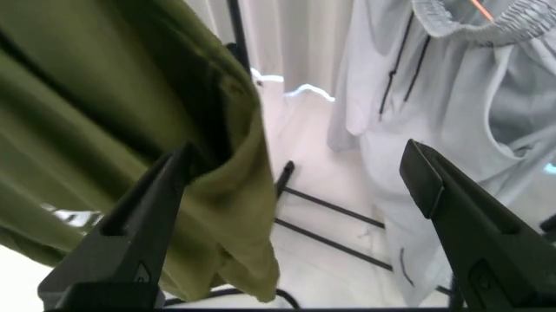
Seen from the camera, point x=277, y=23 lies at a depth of 1.304 m.
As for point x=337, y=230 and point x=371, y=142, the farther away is point x=337, y=230.
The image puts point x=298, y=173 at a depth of 1.264 m.
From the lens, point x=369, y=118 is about 0.576 m away.
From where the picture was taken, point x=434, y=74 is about 0.390 m away.
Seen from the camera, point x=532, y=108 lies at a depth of 0.277 m.
